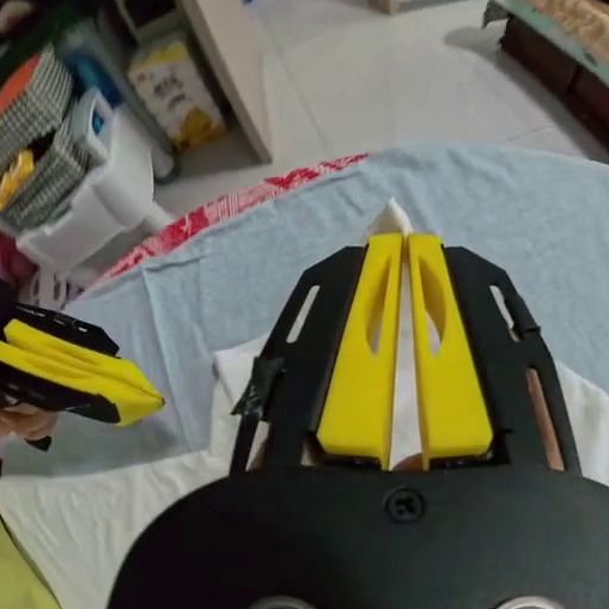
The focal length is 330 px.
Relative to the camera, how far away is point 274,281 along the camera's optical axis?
26.7 cm

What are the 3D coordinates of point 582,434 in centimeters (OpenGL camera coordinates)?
(18.0, -10.1, -16.8)

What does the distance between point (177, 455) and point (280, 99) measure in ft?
5.671

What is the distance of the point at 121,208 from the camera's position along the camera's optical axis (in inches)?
43.29

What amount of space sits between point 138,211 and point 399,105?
1.215 m

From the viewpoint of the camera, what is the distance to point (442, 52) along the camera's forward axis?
1385mm

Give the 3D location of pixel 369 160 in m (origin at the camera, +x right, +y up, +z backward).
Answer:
(0.053, 0.129, -0.278)

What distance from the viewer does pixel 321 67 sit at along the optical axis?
61.17 inches

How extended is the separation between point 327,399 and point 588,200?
0.291 metres

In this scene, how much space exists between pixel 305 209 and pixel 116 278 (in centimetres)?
20.7

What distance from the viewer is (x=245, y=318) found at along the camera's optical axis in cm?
26.4

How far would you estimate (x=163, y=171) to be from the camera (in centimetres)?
152.7

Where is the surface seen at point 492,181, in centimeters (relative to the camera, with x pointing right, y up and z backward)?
(15.5, 10.4, -23.6)

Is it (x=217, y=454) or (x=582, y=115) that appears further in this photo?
(x=582, y=115)

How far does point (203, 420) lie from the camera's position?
25.9 centimetres

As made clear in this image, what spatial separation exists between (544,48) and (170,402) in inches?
76.88

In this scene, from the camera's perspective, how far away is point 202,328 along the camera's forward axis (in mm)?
278

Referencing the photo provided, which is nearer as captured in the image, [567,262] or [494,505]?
[494,505]

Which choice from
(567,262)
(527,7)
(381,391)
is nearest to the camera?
(381,391)

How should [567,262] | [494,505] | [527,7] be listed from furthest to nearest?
1. [527,7]
2. [567,262]
3. [494,505]

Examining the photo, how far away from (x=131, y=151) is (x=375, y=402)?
4.663 feet

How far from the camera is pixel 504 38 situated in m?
1.234

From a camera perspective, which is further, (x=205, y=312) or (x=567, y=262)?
(x=205, y=312)
